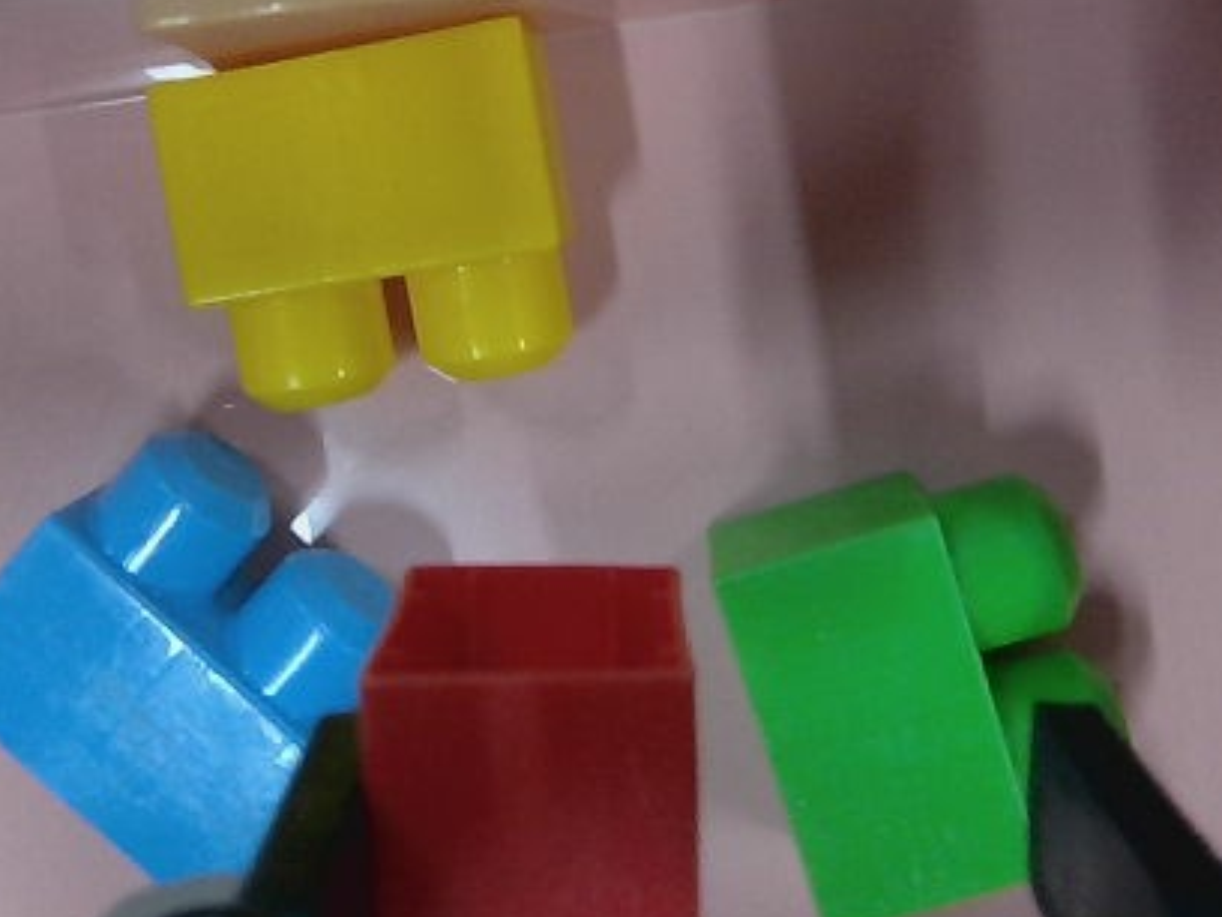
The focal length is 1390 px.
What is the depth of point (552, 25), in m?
0.25
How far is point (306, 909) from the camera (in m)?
0.11
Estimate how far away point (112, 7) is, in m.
0.18
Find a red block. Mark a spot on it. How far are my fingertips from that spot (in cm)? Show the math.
Where the fingertips would meet: pixel (704, 765), depth ≈ 16.0 cm
Red block: pixel (525, 690), depth ≈ 14.5 cm
Ahead = object depth - fingertip depth = 14.5 - 16.0 = -1.5 cm
Right of the fingertips ≈ -2.0 cm
Down from the fingertips ≈ -1.3 cm
Total distance = √(ahead² + right² + down²) = √((-1.5)² + (-2.0)² + (-1.3)²) = 2.8 cm
